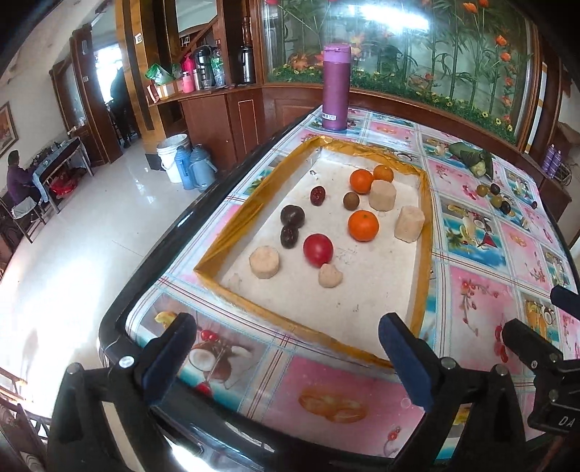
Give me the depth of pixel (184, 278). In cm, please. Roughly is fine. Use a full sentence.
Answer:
Pixel (184, 278) sits 22cm from the camera.
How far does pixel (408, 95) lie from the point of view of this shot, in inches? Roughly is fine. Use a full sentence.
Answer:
The distance from the camera to pixel (408, 95) is 36in.
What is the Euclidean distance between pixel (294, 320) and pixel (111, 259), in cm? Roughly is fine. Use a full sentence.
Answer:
The distance of pixel (294, 320) from pixel (111, 259) is about 164cm.
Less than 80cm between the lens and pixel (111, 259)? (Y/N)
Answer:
N
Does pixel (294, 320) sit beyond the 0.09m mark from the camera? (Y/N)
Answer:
Y
